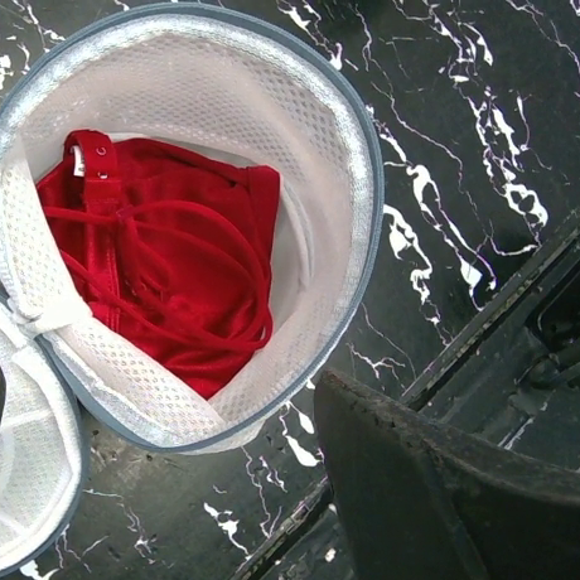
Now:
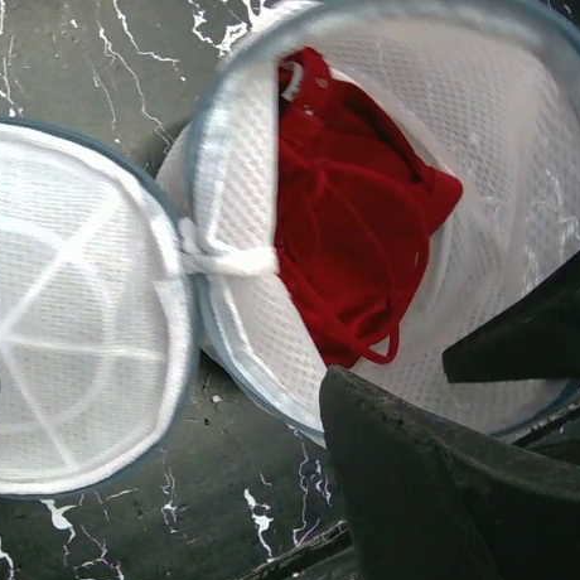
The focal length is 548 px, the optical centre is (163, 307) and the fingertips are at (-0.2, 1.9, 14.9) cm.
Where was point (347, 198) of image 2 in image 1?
[169, 227]
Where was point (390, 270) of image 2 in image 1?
[241, 267]
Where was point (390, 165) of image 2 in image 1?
[206, 183]
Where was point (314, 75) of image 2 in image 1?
[93, 147]
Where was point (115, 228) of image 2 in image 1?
out of view
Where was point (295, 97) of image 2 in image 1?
[85, 171]
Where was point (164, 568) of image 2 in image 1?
out of view
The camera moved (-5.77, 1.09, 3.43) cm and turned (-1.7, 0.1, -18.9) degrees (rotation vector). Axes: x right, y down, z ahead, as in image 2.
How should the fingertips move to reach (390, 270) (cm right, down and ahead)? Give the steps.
In image 1: (241, 267)
Lens distortion: small
Without the rotation = (241, 267) rotated by (1.7, -0.1, 18.9) degrees = (252, 278)
Shift in x = 252 - 390 = -138 px
Pixels from centre = 252 - 163 = 89 px
Depth = (focal length * move right - pixels from centre * move ahead) / shift = (548 * (-5.77) - 89 * 3.43) / (-138) = (-3161.96 - 305.27) / (-138) = -3467.23 / (-138) = 25.1 cm
Right of the camera = (x - centre x) * depth / focal length = (390 - 163) * 25.1 / 548 = 10.4 cm
Down from the camera = (y - centre y) * depth / focal length = (270 - 307) * 25.1 / 548 = -1.7 cm
From the fingertips = (right, down, depth) - fingertips = (10.4, -1.7, 25.1) - (-0.2, 1.9, 14.9) = (10.6, -3.6, 10.2) cm
Between the fingers? no
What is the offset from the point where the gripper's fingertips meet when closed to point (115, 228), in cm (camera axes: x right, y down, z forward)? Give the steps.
In image 1: out of view, so can't triangulate
Estimated depth ≈ 18.5 cm
Right of the camera = (x - centre x) * depth / focal length = (115 - 163) * 18.5 / 548 = -1.6 cm
Down from the camera = (y - centre y) * depth / focal length = (228 - 307) * 18.5 / 548 = -2.7 cm
From the fingertips = (right, down, depth) - fingertips = (-1.6, -2.7, 18.5) - (-0.2, 1.9, 14.9) = (-1.4, -4.6, 3.6) cm
Between the fingers? no
